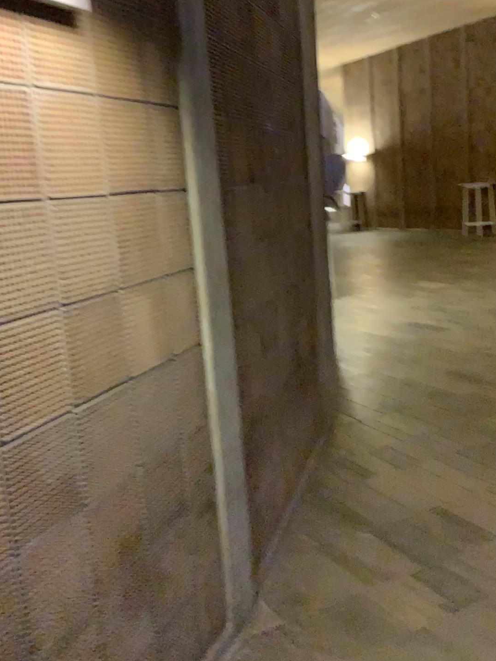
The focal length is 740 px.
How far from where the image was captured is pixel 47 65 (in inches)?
67.0

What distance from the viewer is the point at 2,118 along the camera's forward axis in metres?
1.56

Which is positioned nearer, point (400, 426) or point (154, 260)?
point (154, 260)

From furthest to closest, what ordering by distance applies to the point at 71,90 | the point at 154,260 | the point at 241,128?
the point at 241,128
the point at 154,260
the point at 71,90

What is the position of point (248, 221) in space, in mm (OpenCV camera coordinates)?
(2, -463, 3127)

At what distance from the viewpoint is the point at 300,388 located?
4.20 m

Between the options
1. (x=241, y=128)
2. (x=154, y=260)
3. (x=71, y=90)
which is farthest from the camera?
(x=241, y=128)

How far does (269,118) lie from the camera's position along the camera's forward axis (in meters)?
3.44

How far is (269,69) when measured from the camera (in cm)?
346

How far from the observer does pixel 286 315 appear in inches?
149

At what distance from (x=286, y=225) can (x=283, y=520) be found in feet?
4.75

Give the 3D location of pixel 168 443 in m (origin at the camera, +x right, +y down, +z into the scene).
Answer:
(-0.24, 0.35, 2.30)

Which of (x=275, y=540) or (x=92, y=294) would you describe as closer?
(x=92, y=294)

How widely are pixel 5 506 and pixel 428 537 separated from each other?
6.78ft

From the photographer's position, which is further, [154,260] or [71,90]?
[154,260]

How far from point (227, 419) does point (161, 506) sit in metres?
0.50

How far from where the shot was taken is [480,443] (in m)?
4.11

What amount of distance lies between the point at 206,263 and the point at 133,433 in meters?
0.70

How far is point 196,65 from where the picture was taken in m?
2.40

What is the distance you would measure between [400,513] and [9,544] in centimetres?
217

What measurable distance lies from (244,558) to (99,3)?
201cm

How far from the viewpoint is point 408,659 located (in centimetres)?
240

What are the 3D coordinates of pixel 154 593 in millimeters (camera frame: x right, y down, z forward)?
(-275, 774, 2218)
